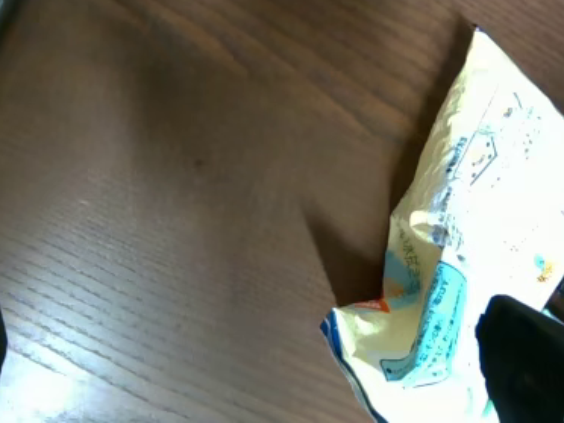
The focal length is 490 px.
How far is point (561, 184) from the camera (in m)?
0.258
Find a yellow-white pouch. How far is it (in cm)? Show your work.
Pixel: (514, 188)
Opposite edges: (396, 208), (552, 290)
Size in the image = sqrt((552 - 396)^2 + (290 - 208)^2) = 176 px
Physical size ≈ 9.8 cm
Distance from the camera = focal length * physical size / size in the image = 490 * 9.8 / 176 = 27.3 cm
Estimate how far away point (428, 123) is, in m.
0.292
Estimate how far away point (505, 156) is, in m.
0.244
